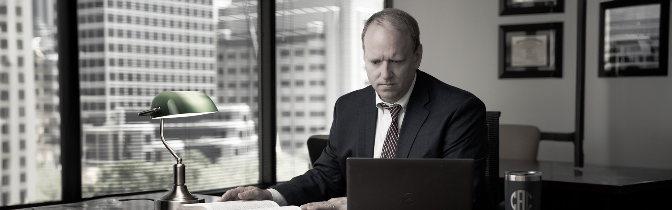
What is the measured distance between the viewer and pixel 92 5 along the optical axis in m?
2.88

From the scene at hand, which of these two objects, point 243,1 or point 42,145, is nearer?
point 42,145

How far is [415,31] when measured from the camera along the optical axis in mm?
1515

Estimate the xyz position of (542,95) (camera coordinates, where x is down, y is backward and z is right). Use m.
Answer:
(-0.07, -4.04, 1.64)

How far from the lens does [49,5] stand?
2715mm

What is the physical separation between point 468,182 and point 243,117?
2756mm

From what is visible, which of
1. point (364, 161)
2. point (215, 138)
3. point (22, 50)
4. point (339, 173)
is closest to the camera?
point (364, 161)

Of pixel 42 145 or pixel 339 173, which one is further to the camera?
pixel 42 145

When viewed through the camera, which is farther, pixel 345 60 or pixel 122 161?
pixel 345 60

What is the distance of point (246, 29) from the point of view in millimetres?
3613

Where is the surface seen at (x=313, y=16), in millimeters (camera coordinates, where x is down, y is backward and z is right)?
(-698, -4012, -180)

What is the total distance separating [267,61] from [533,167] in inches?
78.8

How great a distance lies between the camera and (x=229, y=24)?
11.5ft

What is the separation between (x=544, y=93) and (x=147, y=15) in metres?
2.98

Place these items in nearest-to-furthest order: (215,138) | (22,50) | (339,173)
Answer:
(339,173), (22,50), (215,138)

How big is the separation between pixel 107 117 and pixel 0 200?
0.66 metres

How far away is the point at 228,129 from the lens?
3520mm

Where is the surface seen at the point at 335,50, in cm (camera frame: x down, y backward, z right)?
(-45, -422, 0)

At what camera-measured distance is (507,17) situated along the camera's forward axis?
4176 mm

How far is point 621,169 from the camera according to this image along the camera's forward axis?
2.73m

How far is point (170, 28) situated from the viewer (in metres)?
3.23

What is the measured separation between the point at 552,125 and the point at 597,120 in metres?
0.36

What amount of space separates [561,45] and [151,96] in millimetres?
3022
